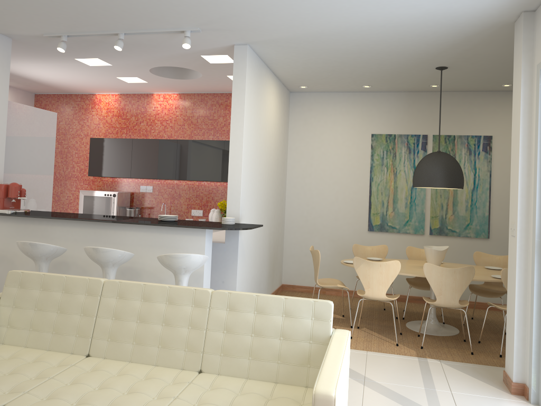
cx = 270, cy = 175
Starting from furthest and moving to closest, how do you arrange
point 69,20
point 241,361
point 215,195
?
point 215,195, point 69,20, point 241,361

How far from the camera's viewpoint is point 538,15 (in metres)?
3.85

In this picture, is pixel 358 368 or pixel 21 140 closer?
pixel 358 368

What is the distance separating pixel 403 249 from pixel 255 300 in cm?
466

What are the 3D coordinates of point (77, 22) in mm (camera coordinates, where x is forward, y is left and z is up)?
(4745, 1954, 1545)

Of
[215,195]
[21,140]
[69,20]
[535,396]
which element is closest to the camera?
[535,396]

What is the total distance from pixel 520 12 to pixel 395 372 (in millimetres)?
3324

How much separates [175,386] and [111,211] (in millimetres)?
5505

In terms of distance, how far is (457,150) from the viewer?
6950 mm

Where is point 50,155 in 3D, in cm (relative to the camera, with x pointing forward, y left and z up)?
(632, 297, 27)

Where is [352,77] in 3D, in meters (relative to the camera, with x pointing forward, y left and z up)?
(6.47, -1.14, 1.35)

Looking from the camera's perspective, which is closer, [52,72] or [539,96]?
[539,96]

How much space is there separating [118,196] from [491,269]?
5.67 metres

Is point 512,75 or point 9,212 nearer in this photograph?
point 9,212

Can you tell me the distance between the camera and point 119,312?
3110 mm

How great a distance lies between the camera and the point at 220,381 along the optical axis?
2754mm

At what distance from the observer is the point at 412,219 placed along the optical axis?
23.2ft

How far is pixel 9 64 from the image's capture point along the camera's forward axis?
17.6 ft

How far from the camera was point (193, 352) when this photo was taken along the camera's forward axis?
293 cm

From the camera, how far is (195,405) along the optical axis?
8.18 ft

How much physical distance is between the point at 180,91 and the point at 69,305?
5.26 meters

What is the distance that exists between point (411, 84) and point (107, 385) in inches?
222

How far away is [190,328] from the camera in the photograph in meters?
2.99
